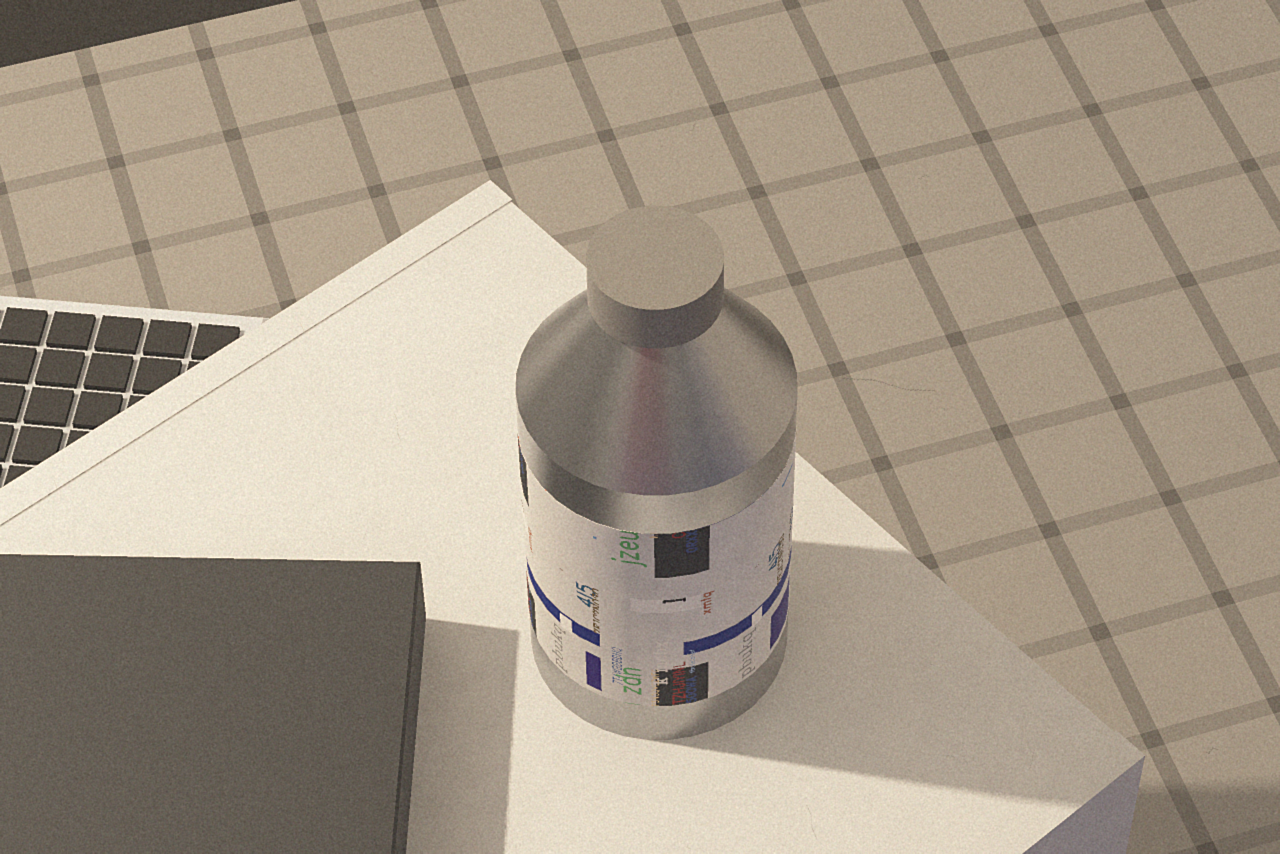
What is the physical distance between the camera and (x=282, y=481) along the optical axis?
87.1 centimetres

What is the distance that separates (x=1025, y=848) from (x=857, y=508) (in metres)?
0.11

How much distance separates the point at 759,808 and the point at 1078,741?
0.08 m

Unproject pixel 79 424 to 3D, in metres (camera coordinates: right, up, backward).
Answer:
(-0.212, 0.001, -1.273)

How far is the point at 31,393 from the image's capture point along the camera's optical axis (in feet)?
4.21

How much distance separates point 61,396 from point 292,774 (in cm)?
52.3

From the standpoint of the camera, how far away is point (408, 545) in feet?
2.81

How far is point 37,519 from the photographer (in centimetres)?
86.4

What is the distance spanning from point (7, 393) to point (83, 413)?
0.104 feet

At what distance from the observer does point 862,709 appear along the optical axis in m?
0.82

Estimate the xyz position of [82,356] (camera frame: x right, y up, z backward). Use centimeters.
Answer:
(-21.4, 2.7, -129.4)

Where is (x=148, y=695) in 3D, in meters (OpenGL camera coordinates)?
(-0.117, -0.064, -0.800)

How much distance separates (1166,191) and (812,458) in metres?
0.20

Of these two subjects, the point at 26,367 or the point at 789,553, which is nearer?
the point at 789,553

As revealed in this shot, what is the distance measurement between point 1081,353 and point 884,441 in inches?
3.53

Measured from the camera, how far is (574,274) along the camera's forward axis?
0.91 metres

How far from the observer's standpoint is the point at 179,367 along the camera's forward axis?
50.78 inches

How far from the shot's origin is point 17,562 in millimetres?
825

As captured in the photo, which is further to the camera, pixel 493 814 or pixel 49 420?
pixel 49 420

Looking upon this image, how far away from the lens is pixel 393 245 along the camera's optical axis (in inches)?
36.24

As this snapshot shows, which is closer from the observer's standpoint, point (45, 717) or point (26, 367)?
point (45, 717)
